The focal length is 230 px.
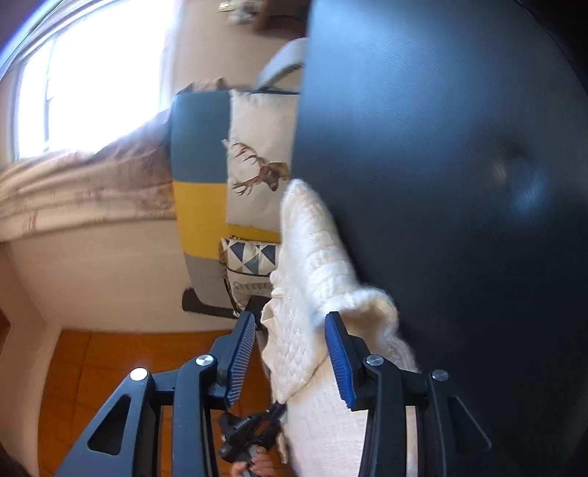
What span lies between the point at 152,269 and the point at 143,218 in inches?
14.24

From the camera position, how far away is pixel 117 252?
1.144 meters

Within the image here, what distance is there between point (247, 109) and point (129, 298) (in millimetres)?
1514

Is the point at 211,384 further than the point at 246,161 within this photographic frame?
No

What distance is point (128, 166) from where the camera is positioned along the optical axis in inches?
29.04

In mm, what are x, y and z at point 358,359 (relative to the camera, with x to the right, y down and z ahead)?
(27, 41, 80)

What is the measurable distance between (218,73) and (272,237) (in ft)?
2.793

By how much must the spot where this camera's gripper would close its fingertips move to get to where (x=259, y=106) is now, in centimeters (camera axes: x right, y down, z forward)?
(-9.4, -50.3, 45.6)

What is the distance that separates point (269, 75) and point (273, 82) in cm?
6.0

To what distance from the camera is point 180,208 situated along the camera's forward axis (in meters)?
0.902

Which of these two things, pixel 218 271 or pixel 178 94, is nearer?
pixel 178 94

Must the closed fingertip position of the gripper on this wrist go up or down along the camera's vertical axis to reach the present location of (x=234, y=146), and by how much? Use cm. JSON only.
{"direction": "up", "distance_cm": 39.5}

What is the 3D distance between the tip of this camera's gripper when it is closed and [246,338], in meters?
0.037

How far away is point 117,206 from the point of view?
2.958 feet

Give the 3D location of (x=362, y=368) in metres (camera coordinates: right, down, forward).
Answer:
(0.028, 0.043, 0.075)

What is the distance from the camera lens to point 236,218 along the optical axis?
0.808 metres

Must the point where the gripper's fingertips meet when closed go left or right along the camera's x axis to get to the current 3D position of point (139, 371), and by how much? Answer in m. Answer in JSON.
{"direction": "left", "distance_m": 0.058}

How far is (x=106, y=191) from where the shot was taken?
0.807 meters

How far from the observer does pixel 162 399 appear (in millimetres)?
62

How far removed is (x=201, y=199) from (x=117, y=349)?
1503mm

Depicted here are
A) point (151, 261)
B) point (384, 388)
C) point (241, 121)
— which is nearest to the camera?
point (384, 388)

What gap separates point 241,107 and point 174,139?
0.348 metres

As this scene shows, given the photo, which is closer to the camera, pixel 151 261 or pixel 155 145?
pixel 155 145

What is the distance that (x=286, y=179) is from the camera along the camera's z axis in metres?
0.686

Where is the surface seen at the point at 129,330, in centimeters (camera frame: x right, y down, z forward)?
(-136.4, 63.8, 150.4)

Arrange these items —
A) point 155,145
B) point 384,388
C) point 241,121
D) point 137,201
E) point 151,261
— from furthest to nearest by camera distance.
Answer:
point 151,261, point 137,201, point 155,145, point 241,121, point 384,388

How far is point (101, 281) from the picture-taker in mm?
1212
